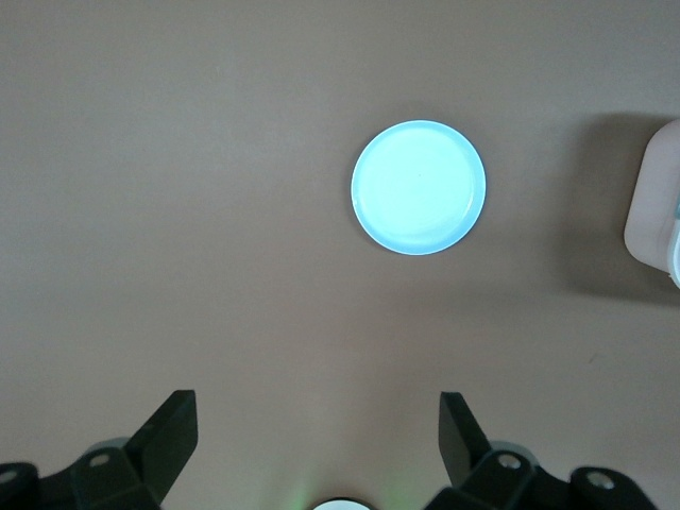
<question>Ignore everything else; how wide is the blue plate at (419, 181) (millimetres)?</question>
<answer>I'd say 185 millimetres.</answer>
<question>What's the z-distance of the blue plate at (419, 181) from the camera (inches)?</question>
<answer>Roughly 23.0 inches.</answer>
